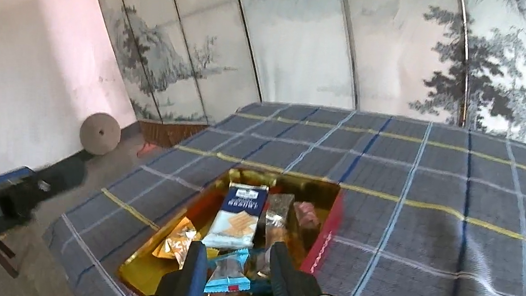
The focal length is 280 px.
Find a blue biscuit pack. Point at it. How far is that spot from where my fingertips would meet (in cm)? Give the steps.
Where the fingertips would meet: at (239, 255), depth ≈ 12.9 cm
Blue biscuit pack: at (234, 225), depth ≈ 33.4 cm
Ahead = object depth - fingertip depth = 33.4 - 12.9 = 20.5 cm
Right of the fingertips ≈ -0.4 cm
Down from the fingertips ≈ 2.1 cm
Straight-line distance = √(ahead² + right² + down²) = √(20.5² + (-0.4)² + 2.1²) = 20.6 cm
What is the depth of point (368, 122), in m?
0.595
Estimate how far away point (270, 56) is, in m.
1.254
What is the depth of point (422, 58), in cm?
80.6
